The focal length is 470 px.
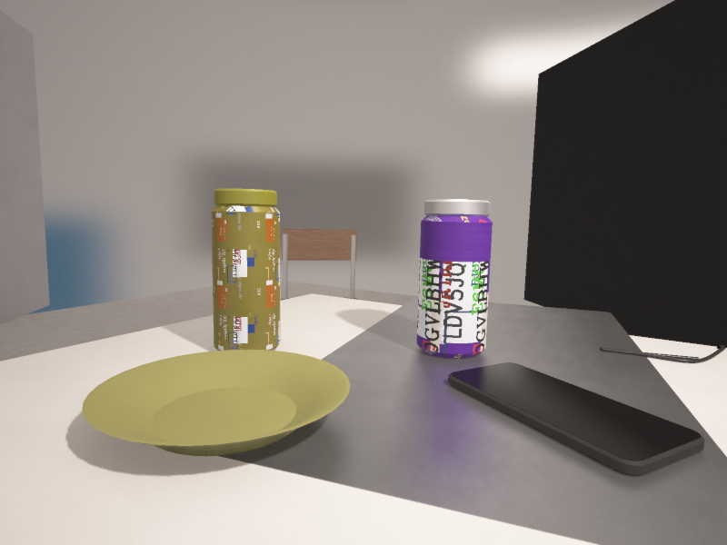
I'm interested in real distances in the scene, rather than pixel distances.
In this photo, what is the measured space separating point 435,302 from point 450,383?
8.9cm

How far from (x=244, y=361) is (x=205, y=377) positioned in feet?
0.102

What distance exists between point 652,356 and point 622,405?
173 mm

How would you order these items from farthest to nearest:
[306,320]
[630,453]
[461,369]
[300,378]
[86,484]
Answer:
1. [306,320]
2. [461,369]
3. [300,378]
4. [630,453]
5. [86,484]

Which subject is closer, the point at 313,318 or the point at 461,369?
the point at 461,369

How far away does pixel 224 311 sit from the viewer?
42.0cm

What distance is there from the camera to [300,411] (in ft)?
0.981

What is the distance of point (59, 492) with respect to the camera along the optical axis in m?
0.218

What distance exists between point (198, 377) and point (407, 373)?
166mm

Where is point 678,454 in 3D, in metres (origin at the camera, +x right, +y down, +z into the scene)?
(0.173, 0.100, 0.256)

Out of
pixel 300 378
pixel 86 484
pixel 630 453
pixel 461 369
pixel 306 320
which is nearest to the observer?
pixel 86 484

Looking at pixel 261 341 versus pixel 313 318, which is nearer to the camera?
pixel 261 341

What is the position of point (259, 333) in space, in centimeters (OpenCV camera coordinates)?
(-9.5, 5.6, 42.5)

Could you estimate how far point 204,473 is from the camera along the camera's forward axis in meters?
0.237

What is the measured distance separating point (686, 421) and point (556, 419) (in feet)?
0.317

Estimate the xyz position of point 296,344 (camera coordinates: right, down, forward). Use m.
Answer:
(-0.068, 0.073, 0.473)

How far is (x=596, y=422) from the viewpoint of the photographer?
0.938ft

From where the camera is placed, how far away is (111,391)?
0.292 metres

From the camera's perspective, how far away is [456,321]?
42.6 centimetres

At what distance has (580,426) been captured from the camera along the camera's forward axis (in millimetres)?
280

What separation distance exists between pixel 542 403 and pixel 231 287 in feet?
0.884

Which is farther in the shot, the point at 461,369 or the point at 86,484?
the point at 461,369

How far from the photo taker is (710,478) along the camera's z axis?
9.52 inches
